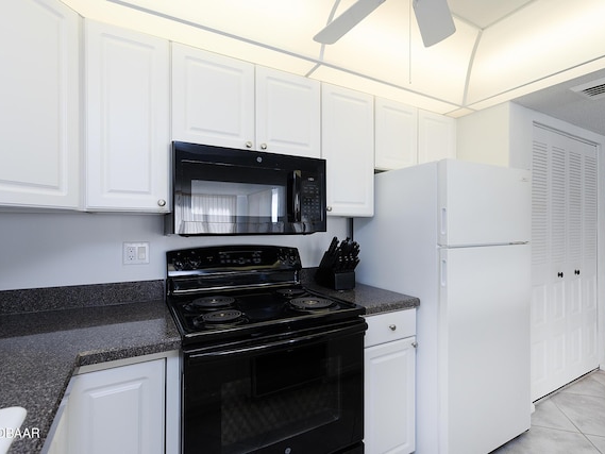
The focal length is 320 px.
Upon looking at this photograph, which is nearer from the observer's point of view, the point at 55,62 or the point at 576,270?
the point at 55,62

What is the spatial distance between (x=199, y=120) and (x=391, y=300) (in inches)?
52.5

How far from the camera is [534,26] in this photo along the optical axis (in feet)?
6.02

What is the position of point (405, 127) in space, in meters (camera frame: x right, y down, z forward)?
(0.70, -0.69, 2.20)

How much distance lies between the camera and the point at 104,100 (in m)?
1.32

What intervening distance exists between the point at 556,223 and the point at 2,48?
136 inches

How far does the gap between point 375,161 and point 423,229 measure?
583 mm

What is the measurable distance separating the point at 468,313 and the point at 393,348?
0.43 m

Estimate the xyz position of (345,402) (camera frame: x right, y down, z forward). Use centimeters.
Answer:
(19, 79, 145)

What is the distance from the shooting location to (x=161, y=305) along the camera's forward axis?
5.11 ft

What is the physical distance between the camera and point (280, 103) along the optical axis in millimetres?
1710

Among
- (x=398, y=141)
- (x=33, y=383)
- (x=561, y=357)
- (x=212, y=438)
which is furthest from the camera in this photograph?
(x=561, y=357)

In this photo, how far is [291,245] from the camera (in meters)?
2.09

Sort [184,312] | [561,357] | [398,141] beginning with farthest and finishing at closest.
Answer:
1. [561,357]
2. [398,141]
3. [184,312]

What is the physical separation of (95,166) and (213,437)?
1.16 metres

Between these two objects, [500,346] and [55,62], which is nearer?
[55,62]

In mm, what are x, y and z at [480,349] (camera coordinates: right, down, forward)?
(957, 660, 1747)

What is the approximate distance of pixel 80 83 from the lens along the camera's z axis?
128 cm

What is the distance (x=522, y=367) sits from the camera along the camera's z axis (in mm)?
1959

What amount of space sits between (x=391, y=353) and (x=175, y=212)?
1.29 meters

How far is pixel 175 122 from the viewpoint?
1456 millimetres

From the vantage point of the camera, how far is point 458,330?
1.66m

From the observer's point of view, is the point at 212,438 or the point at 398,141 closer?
the point at 212,438
